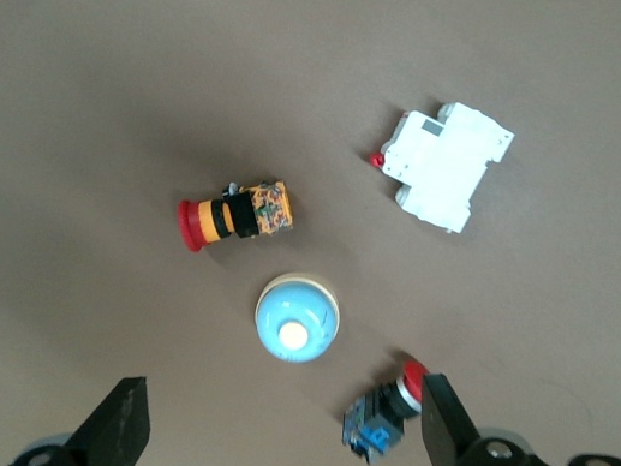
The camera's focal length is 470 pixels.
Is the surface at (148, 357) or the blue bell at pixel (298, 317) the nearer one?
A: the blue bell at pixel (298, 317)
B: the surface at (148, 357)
A
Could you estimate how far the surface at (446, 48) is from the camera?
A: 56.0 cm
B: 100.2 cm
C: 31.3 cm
C
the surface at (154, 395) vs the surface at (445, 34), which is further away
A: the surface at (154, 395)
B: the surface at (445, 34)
A
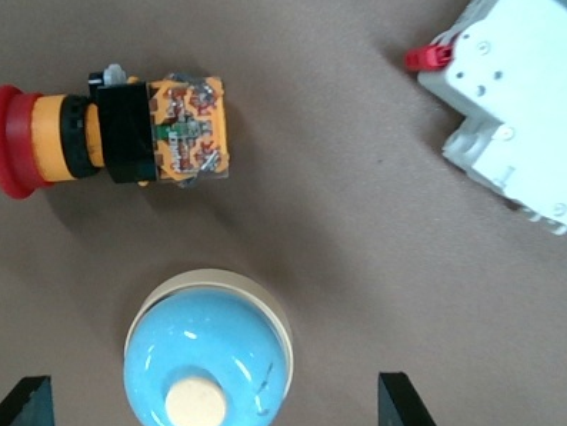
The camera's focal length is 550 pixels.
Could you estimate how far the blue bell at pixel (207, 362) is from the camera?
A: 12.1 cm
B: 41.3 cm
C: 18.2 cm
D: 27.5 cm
C
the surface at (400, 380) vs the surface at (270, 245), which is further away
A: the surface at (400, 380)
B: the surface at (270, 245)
B
